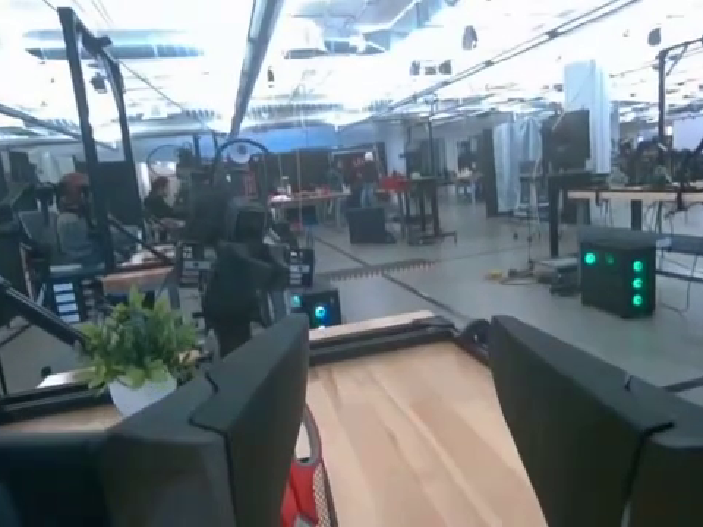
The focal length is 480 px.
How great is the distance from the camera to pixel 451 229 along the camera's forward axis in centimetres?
502.9

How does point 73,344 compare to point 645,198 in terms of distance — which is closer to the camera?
point 73,344

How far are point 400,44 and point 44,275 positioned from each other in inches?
153.00

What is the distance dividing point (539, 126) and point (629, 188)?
3.617 ft

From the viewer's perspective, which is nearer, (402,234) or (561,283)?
(561,283)

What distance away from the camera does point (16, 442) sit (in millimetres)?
36

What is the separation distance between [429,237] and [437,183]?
1.886ft

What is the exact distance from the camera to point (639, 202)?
10.728ft

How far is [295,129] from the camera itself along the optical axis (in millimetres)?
4793

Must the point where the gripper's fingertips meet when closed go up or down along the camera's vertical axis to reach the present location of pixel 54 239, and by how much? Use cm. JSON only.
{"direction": "up", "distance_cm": 13.3}

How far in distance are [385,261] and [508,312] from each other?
5.894 ft

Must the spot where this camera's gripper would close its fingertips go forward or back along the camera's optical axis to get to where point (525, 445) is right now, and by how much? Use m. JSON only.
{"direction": "back", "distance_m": 0.019}

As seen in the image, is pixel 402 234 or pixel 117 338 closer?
pixel 117 338

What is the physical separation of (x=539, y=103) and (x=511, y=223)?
3.850 feet

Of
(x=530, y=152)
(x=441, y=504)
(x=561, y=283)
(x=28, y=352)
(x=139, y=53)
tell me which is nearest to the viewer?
(x=441, y=504)

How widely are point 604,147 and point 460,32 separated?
1.862 meters

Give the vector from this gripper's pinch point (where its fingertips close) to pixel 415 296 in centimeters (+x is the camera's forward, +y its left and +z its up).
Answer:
(389.5, -52.2, -25.6)

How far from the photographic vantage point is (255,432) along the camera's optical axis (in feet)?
0.227

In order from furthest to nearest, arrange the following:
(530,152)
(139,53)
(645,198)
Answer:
(530,152) → (139,53) → (645,198)

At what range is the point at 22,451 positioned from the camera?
3.6cm

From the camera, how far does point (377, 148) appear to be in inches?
193.46

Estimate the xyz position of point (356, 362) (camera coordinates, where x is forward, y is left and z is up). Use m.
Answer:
(0.766, -0.009, -0.157)

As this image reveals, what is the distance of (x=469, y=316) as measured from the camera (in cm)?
336.4

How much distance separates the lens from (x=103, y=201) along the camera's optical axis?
2230 mm

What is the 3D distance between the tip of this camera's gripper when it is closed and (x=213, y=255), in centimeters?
49.9

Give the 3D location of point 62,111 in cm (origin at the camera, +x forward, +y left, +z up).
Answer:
(409.7, 245.9, 129.0)

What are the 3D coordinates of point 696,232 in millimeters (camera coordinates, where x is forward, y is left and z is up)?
(2981, -2206, 201)
